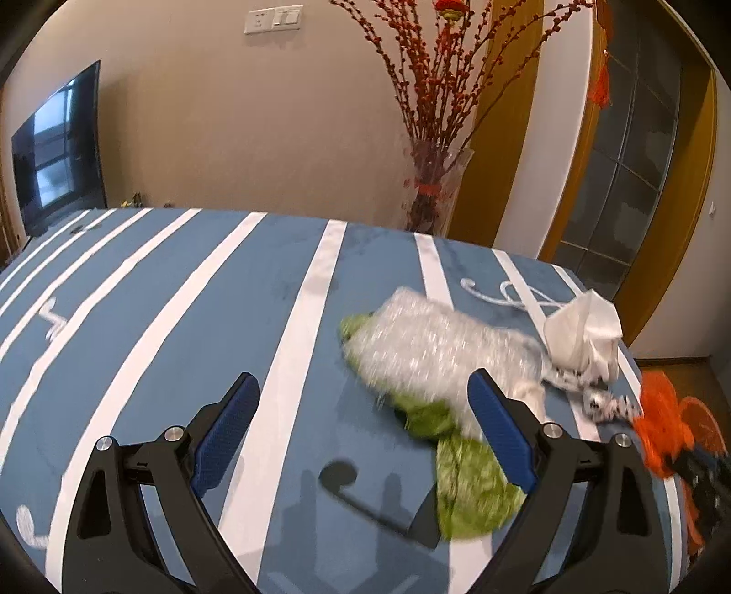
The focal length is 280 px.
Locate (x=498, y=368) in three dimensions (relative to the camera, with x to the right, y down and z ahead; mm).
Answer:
(89, 48, 170)

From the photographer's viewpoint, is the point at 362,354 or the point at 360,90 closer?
the point at 362,354

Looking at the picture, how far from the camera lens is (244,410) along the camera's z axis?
9.3cm

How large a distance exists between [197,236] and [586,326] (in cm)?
47.4

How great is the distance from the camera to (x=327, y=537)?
0.362 ft

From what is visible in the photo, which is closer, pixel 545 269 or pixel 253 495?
pixel 253 495

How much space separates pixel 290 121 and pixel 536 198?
777mm

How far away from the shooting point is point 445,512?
12.3cm

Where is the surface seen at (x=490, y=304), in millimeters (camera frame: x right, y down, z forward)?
(143, 8, 300)

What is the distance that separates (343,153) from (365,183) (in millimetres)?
113

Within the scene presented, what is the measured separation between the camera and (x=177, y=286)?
0.252 m

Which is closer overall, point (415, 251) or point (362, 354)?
point (362, 354)

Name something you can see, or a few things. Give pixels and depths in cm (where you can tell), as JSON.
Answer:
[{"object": "green bag", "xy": [471, 475], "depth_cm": 14.0}, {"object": "crumpled white paper", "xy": [587, 329], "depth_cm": 19.4}, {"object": "orange bag", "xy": [663, 425]}]

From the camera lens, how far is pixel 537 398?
170 millimetres

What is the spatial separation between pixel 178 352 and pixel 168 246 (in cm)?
20.5

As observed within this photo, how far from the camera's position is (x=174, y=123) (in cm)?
63.5

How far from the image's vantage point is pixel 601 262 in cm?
114.0

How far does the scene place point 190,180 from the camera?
766 mm
